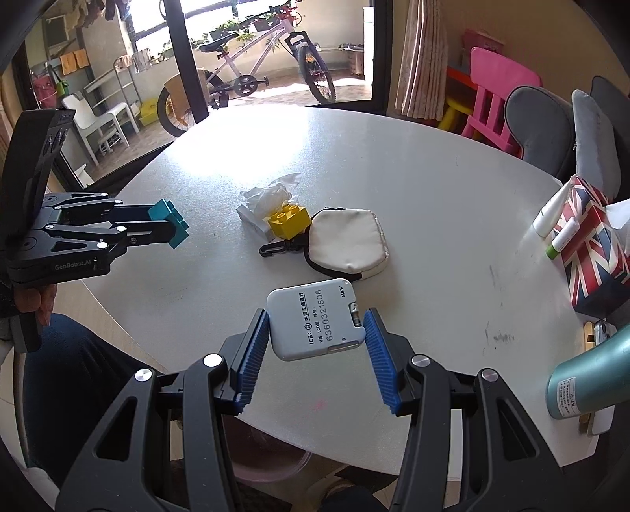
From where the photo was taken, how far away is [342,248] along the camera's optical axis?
0.732 feet

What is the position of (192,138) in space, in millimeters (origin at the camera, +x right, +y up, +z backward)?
(-277, 265, -451)

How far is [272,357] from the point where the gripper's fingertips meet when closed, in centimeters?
8.2

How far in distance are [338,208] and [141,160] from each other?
1.47m

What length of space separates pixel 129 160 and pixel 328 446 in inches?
87.58

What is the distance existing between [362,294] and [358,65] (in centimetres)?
256.2

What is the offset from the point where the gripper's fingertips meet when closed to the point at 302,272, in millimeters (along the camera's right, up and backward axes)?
(-13, 20, -102)

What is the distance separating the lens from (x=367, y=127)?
0.40 m

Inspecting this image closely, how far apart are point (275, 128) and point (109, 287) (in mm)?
395

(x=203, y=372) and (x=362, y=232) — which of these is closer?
(x=203, y=372)

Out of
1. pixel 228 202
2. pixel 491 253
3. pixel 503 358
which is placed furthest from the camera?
pixel 228 202

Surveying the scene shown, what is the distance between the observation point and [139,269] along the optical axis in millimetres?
248

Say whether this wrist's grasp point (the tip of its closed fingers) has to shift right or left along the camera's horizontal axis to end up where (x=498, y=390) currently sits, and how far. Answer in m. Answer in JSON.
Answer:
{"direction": "right", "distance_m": 0.059}

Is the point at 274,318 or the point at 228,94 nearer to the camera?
the point at 274,318

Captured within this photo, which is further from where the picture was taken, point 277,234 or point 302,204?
point 302,204

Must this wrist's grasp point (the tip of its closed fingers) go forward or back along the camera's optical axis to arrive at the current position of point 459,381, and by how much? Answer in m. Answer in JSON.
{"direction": "back", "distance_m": 0.062}

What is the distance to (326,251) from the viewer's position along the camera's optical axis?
0.22 metres

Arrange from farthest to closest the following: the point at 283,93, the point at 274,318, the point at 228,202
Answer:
the point at 283,93 > the point at 228,202 > the point at 274,318

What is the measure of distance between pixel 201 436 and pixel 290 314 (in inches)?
3.22

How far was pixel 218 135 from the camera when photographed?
43.3 cm

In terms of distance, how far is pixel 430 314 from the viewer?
0.640ft

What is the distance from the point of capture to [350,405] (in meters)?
0.16

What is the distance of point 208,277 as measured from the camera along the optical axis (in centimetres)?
23.5

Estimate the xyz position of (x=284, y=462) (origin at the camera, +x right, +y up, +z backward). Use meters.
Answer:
(-0.061, -0.419, -0.354)

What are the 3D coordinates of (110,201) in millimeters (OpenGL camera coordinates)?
(-184, 49, -156)

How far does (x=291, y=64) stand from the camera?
6.685 feet

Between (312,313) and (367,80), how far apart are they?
2.59 metres
